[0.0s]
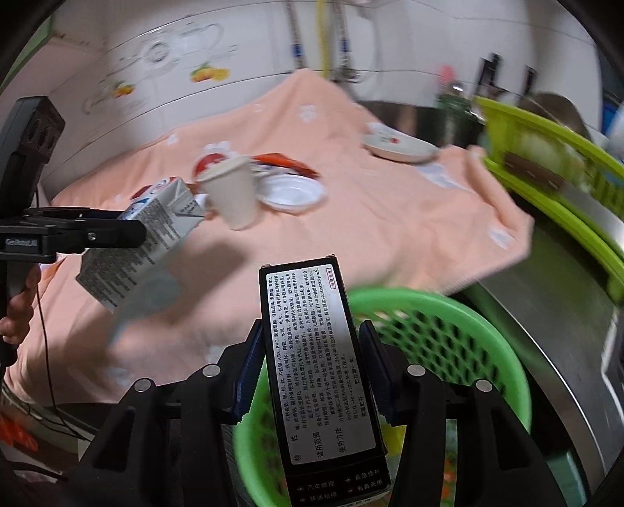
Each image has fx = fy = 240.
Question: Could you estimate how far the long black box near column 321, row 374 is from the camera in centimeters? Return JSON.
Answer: {"estimate_cm": 9.4}

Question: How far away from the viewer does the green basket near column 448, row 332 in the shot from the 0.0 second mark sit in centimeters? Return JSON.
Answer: {"estimate_cm": 23.4}

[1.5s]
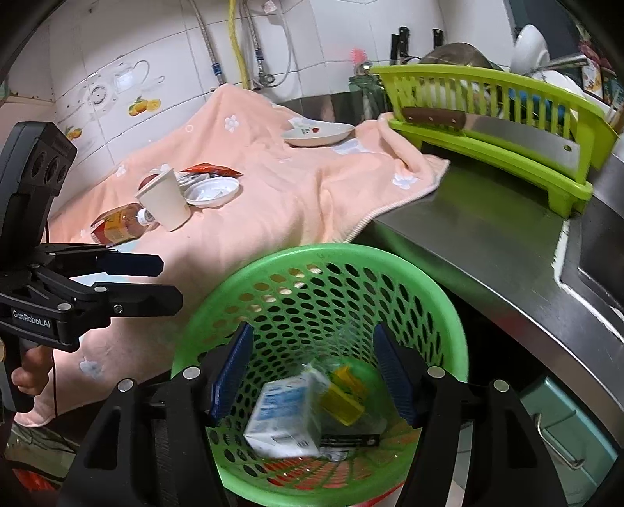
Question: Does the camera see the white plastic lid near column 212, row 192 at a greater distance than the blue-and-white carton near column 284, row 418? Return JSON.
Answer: {"estimate": true}

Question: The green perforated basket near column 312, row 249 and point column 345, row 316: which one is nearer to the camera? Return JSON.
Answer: {"estimate": "green perforated basket near column 312, row 249"}

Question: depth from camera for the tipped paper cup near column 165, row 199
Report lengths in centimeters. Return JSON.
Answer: {"estimate_cm": 29.8}

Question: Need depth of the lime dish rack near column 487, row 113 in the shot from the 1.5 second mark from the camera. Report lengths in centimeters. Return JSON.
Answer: {"estimate_cm": 22.2}

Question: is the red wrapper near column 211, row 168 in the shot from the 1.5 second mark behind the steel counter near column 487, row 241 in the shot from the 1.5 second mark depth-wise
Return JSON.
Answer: {"estimate": true}

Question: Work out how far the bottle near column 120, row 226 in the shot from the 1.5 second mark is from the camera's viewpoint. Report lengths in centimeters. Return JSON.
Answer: {"estimate_cm": 31.9}

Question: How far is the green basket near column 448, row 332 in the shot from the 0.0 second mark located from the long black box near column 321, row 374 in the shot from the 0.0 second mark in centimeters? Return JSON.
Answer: {"estimate_cm": 20.9}

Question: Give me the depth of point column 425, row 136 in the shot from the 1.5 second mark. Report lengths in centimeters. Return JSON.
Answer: {"estimate_cm": 33.2}

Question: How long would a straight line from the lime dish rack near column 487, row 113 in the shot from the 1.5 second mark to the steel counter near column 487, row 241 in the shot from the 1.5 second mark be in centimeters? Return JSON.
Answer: {"estimate_cm": 21.1}

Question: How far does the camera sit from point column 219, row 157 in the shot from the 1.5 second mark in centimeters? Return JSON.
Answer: {"estimate_cm": 54.3}

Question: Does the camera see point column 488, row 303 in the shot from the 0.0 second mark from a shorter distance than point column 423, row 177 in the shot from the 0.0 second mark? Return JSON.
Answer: {"estimate": true}

